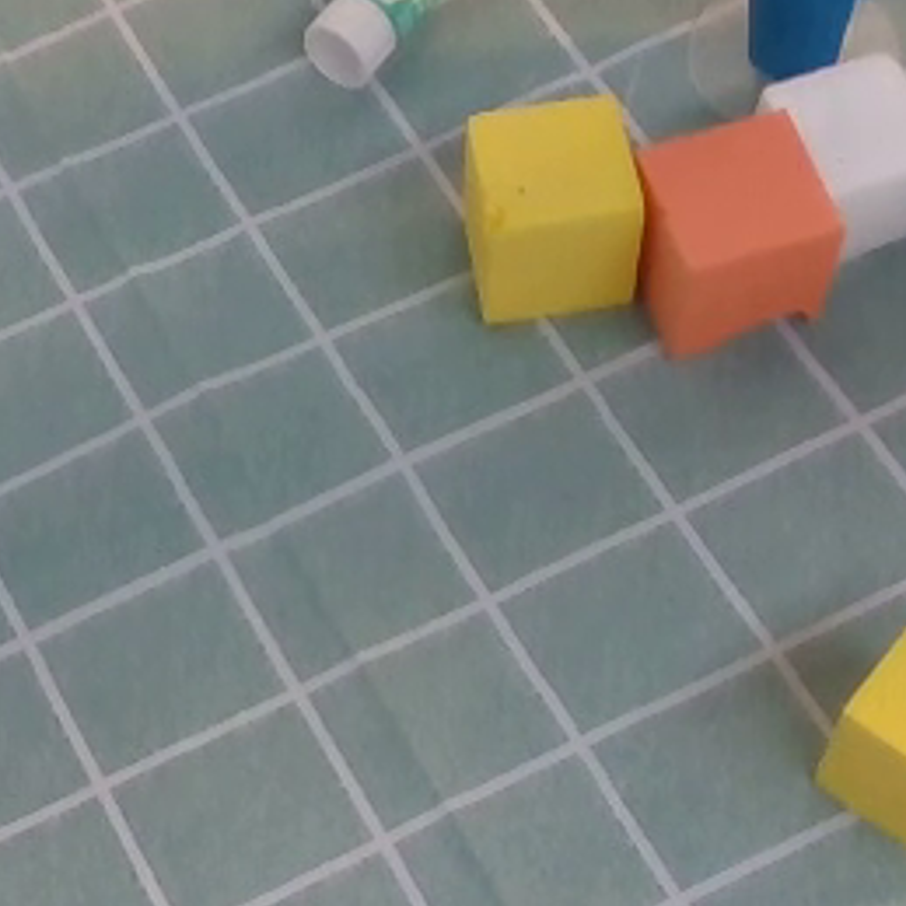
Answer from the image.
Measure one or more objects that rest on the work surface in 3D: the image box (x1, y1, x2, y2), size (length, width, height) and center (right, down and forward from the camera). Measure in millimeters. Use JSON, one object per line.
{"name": "orange cube", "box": [637, 112, 843, 357], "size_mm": [39, 37, 39], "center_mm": [60, -45, 504]}
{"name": "yellow cube", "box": [465, 94, 644, 325], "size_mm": [38, 36, 38], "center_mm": [20, -53, 509]}

